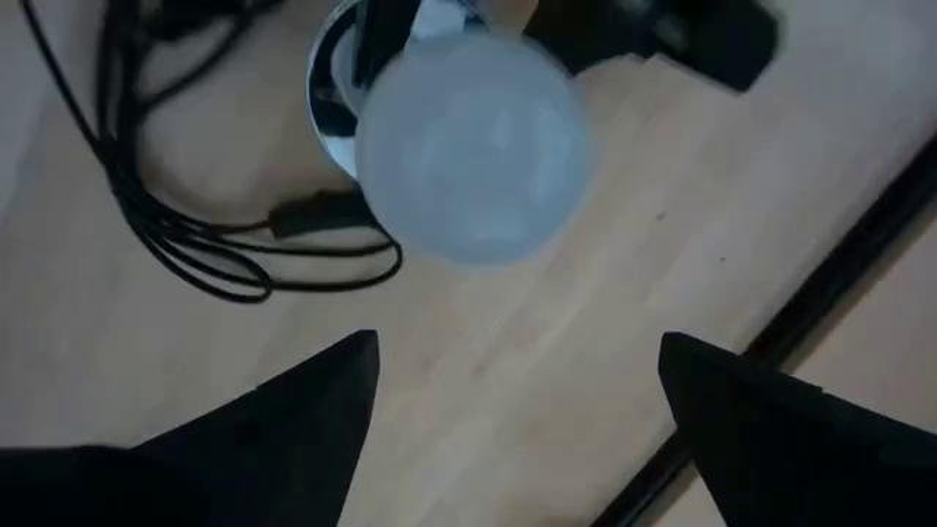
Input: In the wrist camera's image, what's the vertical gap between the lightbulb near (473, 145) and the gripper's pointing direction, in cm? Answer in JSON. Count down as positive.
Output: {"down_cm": -4.3}
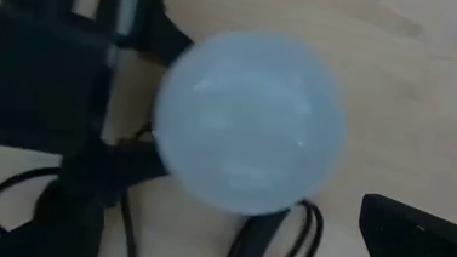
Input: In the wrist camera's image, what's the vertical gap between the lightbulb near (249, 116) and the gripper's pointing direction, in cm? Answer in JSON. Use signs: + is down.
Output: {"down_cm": -1.9}
